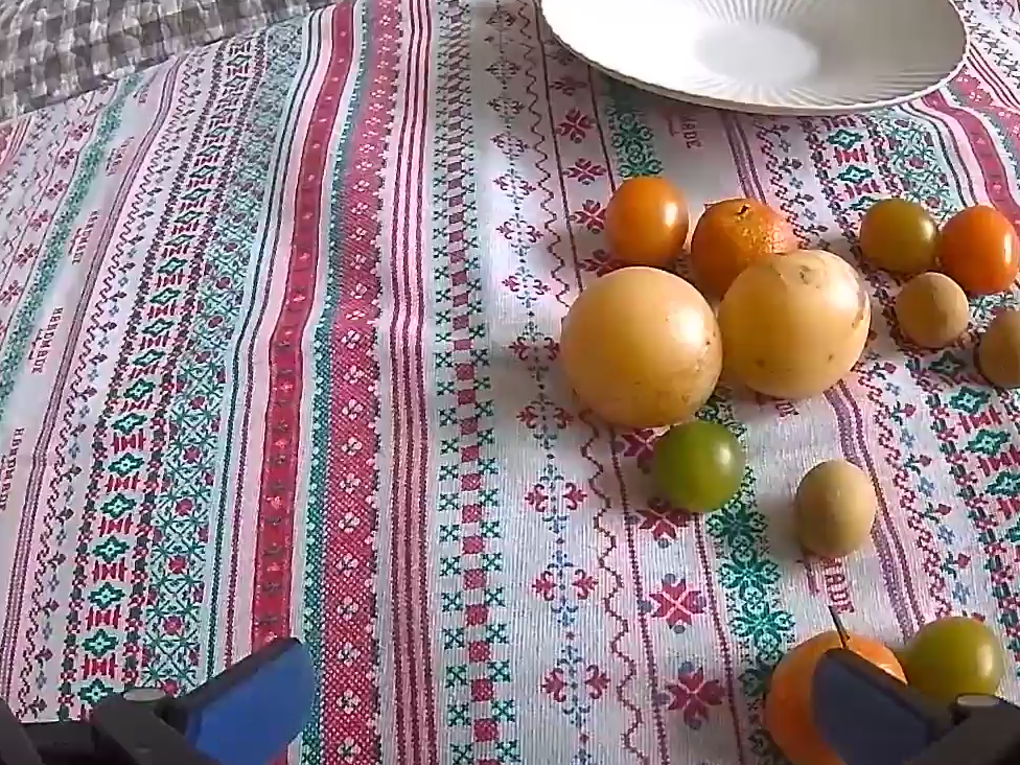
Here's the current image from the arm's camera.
What's the green tomato near (699, 456)'s width? Measure in centimetres. A rough figure will do. Leave out the unit.

3

How far away does the green tomato near (699, 456) sit from the point where this was shot? Measure in centimetres. A rough figure will do. Leave out the unit.

23

what is distance of the orange tomato near (978, 248) to the camera
Measure in centimetres. A rough figure will do. Leave out the unit.

26

Say how far the large round yellow fruit near (641, 338) is from the orange tomato near (978, 248). Measure in centimetres. A rough figure will do. Leave out the unit.

15

Could you tell me the width of the large round yellow fruit near (641, 338)? Measure in centimetres. A rough figure will do. Leave out the unit.

5

